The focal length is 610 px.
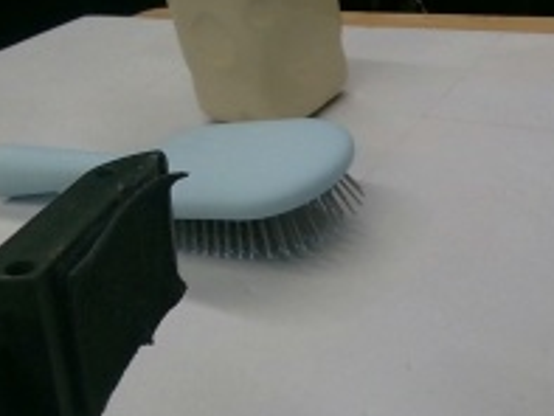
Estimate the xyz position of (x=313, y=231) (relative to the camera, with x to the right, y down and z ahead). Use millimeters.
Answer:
(17, 10, 274)

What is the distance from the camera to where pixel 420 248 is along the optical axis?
0.816ft

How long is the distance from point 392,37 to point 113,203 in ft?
1.411

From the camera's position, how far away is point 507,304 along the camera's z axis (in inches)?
8.31

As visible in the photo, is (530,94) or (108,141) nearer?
(530,94)

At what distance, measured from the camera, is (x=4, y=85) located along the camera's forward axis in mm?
559

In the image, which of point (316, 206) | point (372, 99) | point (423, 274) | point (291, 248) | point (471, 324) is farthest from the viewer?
point (372, 99)

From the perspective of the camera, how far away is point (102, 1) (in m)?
1.198

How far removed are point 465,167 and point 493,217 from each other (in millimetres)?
46

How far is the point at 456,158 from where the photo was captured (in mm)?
301

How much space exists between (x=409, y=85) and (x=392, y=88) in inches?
0.44

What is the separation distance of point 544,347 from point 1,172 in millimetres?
287

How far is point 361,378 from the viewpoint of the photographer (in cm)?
20.1

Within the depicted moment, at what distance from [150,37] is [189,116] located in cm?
22.8

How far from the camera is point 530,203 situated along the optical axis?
0.256 meters

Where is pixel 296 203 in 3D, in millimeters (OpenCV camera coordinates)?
(8, -2, 237)

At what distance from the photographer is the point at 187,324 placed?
24.4 cm

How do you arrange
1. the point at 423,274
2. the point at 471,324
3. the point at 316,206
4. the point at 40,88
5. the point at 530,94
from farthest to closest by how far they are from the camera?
the point at 40,88 → the point at 530,94 → the point at 316,206 → the point at 423,274 → the point at 471,324

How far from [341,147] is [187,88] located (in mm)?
249

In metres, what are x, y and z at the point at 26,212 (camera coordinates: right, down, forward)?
(-0.134, 0.002, 0.351)

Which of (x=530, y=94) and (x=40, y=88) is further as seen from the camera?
(x=40, y=88)

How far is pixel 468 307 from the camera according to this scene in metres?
0.215

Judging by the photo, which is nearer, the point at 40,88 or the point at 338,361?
the point at 338,361
